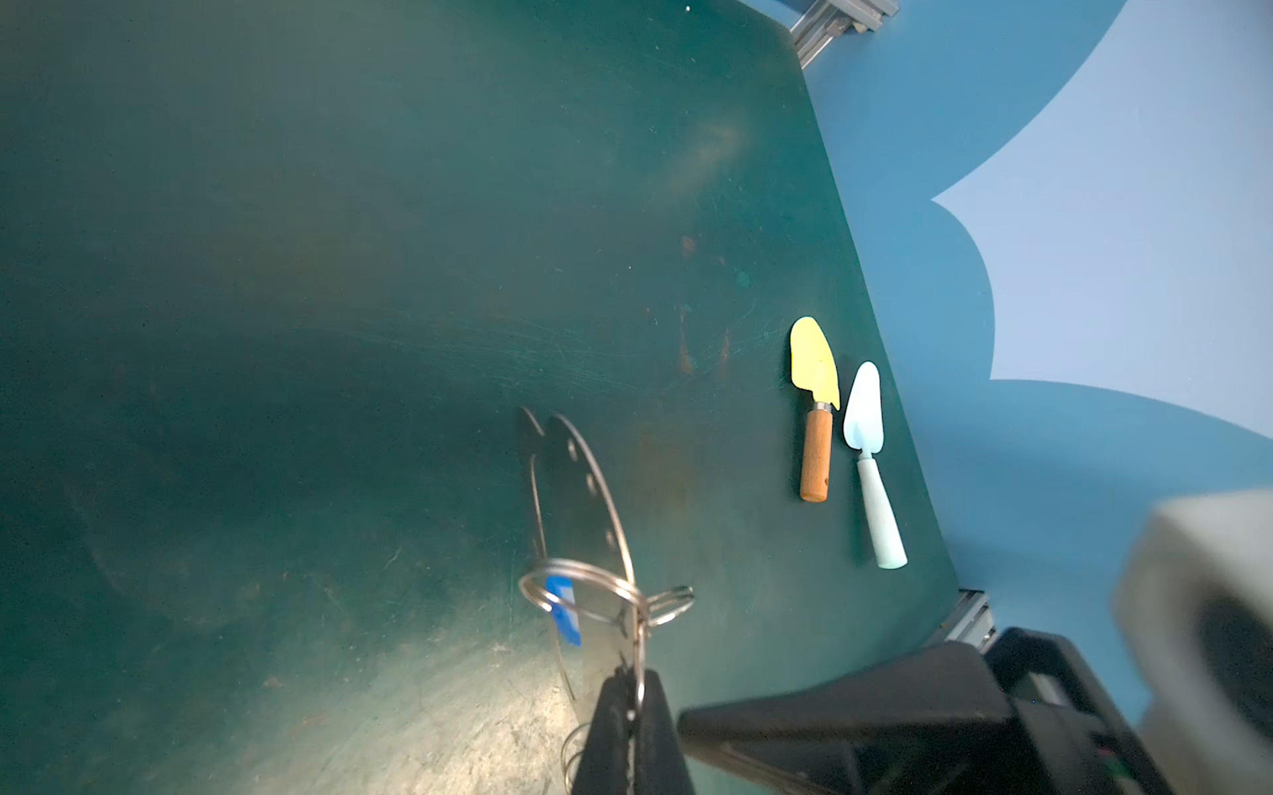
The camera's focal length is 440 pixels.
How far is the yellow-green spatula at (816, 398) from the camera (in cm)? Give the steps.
True size ≈ 18.3 cm
Opposite edges: (810, 317), (824, 500)
Apparent size = √((824 − 810)² + (500 − 317)²) = 184 px
Depth = focal length × true size / apparent size = 440 × 18.3 / 184 = 43.8 cm
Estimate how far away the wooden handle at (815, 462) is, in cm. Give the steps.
True size ≈ 8.1 cm
Opposite edges: (813, 502), (820, 408)
Apparent size = √((820 − 813)² + (502 − 408)²) = 94 px
Depth = focal length × true size / apparent size = 440 × 8.1 / 94 = 37.9 cm
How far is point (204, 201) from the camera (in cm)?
21.2
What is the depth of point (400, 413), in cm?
24.0
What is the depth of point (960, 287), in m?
0.51
